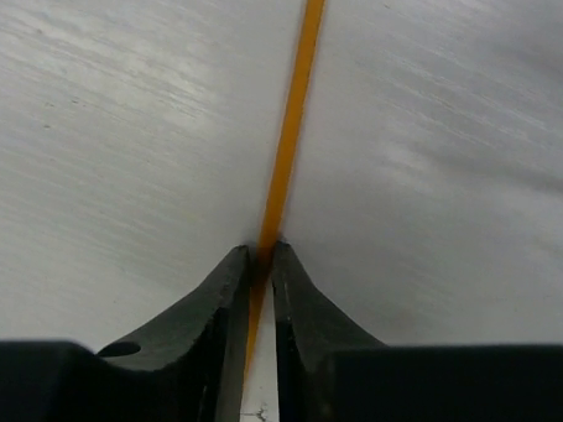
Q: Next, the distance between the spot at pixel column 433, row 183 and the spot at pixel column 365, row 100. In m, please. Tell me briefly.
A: 0.031 metres or so.
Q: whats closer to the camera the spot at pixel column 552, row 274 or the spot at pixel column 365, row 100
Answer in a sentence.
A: It looks like the spot at pixel column 365, row 100 is nearer.
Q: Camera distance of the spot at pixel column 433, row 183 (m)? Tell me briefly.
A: About 0.138 metres.
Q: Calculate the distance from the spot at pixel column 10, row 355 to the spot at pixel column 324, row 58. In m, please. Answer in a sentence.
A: I'd say 0.106 metres.
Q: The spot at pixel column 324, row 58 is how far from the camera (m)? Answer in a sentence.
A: I'd say 0.123 metres.
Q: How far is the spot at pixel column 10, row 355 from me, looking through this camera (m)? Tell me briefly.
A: Depth: 0.034 metres.
